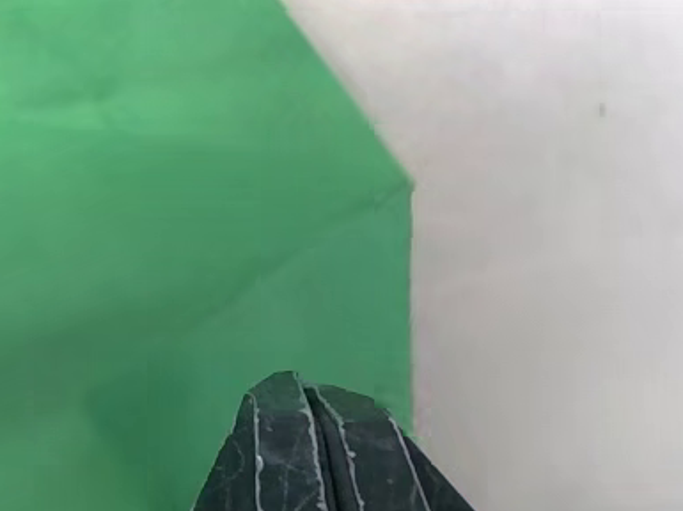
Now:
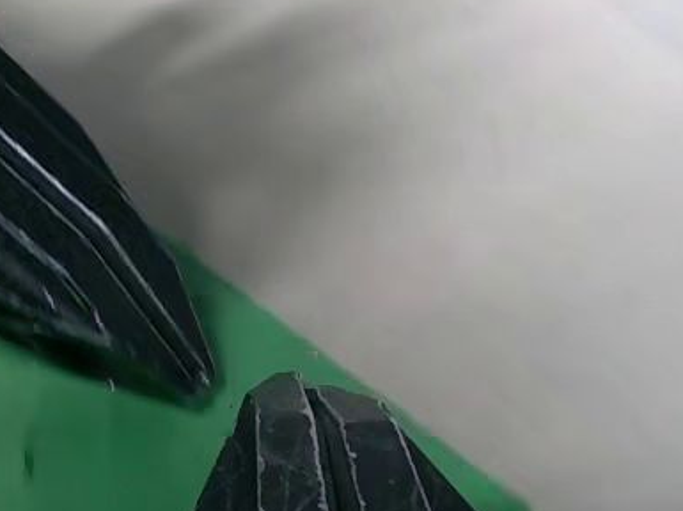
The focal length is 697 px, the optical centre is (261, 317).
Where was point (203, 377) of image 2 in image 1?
moved
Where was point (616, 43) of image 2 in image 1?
out of view
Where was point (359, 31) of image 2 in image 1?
out of view
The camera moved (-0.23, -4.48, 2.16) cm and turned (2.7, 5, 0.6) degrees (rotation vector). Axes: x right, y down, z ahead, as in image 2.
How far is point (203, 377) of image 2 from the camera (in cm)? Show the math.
Match in image 1: it moved, so can't triangulate
Depth by eye ≈ 10.0 cm
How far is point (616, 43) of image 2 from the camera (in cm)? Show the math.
Match in image 1: out of view, so can't triangulate
Depth by eye ≈ 18.1 cm
